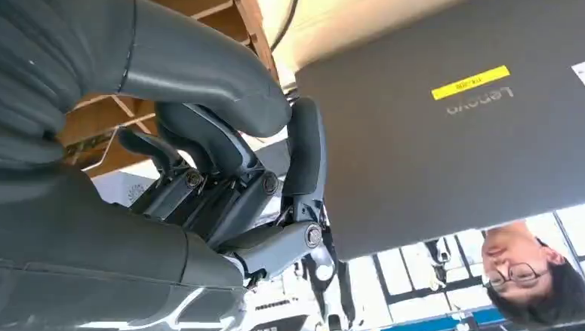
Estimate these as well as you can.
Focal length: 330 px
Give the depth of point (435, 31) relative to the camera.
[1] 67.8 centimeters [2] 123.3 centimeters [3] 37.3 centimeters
[3] 37.3 centimeters
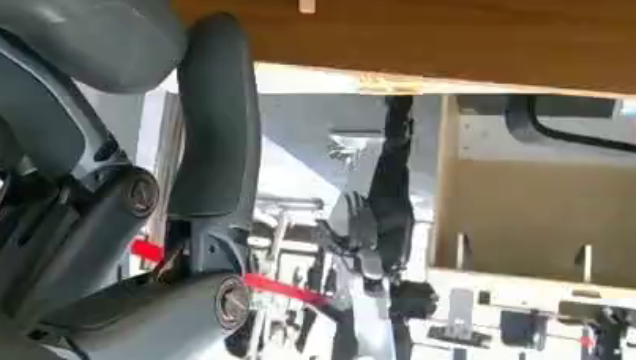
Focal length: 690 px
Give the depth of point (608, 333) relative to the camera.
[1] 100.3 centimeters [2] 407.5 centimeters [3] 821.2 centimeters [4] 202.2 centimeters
[2] 407.5 centimeters
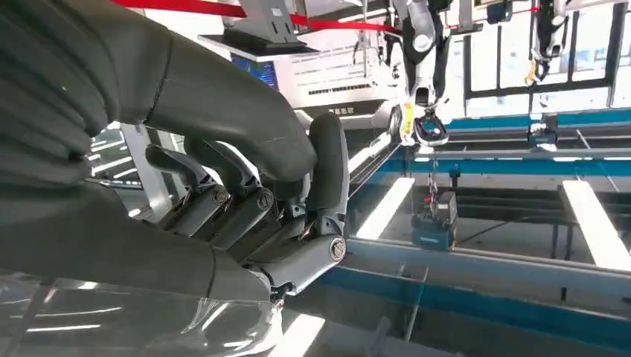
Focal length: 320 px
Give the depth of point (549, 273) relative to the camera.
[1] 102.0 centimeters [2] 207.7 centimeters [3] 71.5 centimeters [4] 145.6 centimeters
[2] 207.7 centimeters
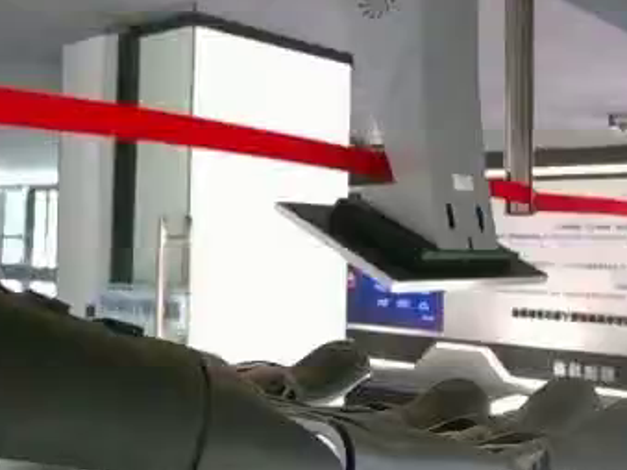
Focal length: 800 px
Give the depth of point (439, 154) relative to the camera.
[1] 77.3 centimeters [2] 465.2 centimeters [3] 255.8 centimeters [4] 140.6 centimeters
[4] 140.6 centimeters
